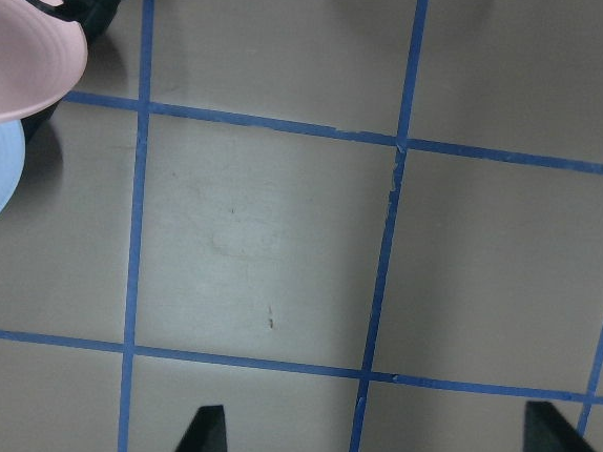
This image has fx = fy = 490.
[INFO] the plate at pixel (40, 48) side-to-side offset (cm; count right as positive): -25.4
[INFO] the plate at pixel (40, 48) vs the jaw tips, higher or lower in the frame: higher
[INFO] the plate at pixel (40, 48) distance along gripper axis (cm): 25.7
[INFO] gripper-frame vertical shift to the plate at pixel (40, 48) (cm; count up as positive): 18.5
